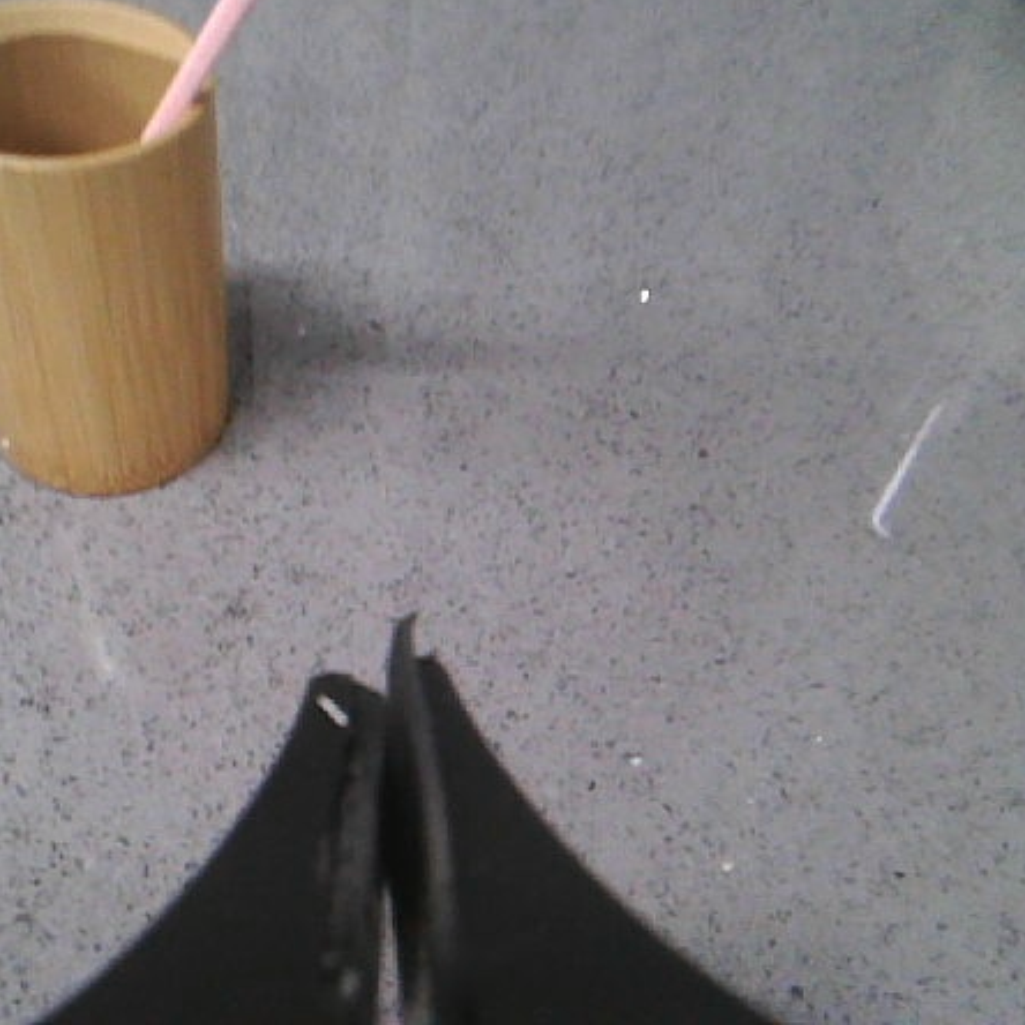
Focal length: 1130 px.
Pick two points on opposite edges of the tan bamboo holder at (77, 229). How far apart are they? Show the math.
Actual span ≈ 14.6 cm
Opposite edges: (24, 1), (164, 478)
Span in pixels = √((164 - 24)² + (478 - 1)²) = 497 px
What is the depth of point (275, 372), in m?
0.411
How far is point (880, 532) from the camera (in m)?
0.374
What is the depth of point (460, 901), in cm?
7.3
